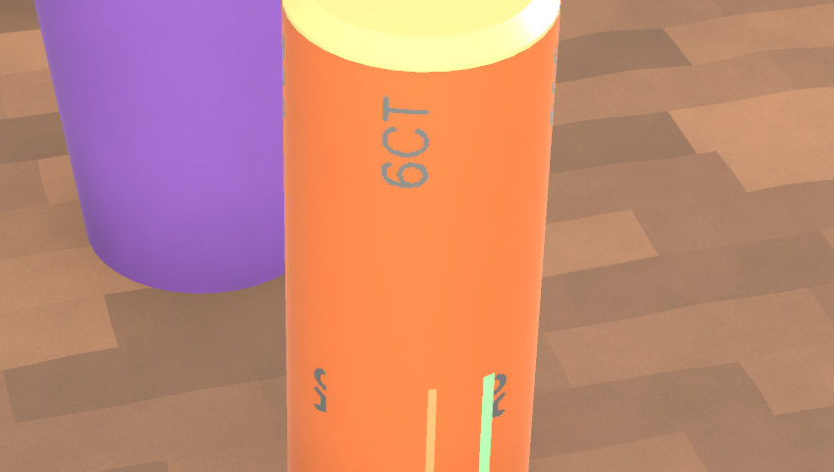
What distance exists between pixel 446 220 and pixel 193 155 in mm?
119

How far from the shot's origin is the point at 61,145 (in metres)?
0.629

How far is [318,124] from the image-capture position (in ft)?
1.447

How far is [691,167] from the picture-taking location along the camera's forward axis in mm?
627

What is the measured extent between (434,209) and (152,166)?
127 mm

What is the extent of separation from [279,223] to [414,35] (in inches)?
6.09

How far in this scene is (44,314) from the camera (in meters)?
0.571

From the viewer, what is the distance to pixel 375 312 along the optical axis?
0.459m

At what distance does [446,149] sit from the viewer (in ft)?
1.428

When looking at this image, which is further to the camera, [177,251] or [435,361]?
[177,251]

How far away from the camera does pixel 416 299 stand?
1.496 ft

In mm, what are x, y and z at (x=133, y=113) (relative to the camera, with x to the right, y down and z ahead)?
(-66, -28, 542)

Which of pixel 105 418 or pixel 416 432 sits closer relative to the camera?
pixel 416 432

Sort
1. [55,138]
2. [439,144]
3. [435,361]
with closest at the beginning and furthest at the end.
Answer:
[439,144], [435,361], [55,138]

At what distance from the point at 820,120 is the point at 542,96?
0.221 metres

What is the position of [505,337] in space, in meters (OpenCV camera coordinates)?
(0.018, 0.020, 0.471)

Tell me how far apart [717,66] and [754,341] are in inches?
4.86

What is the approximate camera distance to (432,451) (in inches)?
18.91

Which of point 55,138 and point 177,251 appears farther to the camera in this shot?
point 55,138

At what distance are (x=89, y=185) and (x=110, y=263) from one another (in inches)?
0.95

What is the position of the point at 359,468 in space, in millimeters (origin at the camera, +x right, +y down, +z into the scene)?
(-12, 48, 485)

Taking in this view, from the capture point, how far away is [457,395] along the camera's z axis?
0.473 m

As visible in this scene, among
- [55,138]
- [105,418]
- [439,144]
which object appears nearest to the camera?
[439,144]
